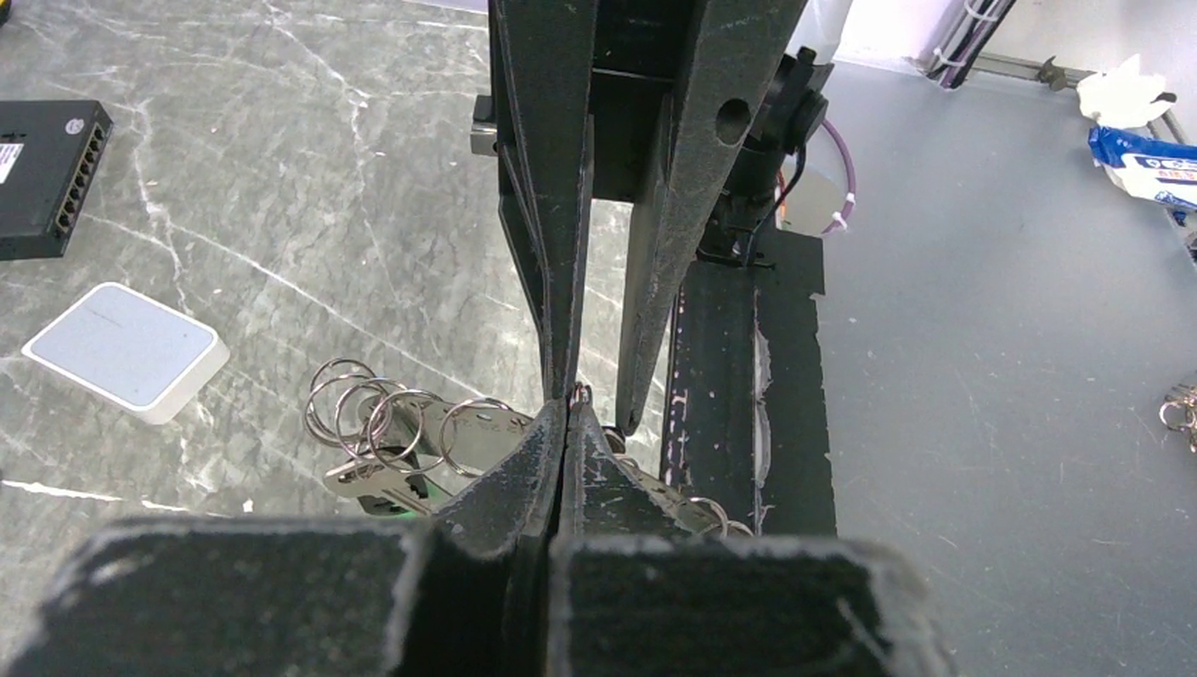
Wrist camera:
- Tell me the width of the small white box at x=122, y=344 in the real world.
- Looks like 2.9 in.
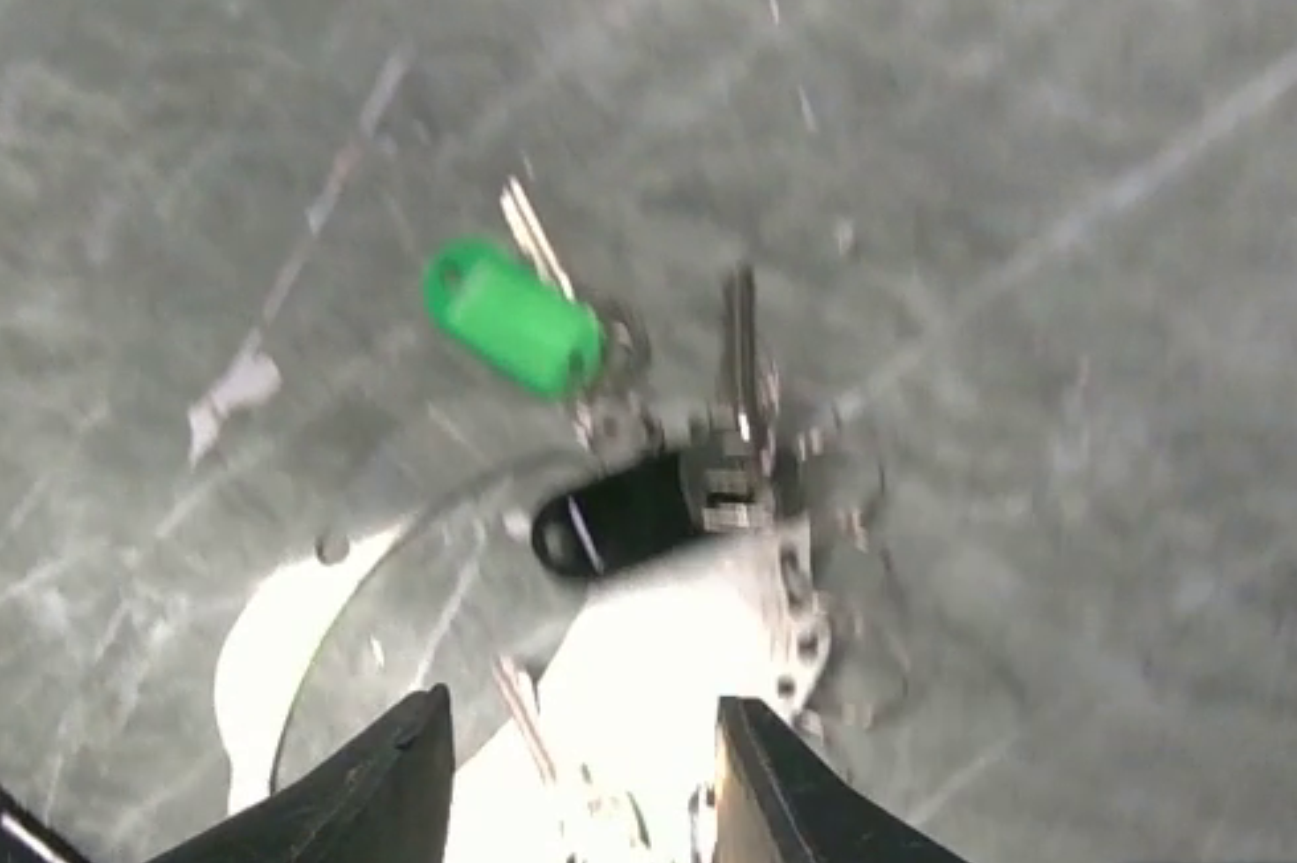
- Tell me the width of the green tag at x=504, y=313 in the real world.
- Looks like 0.9 in.
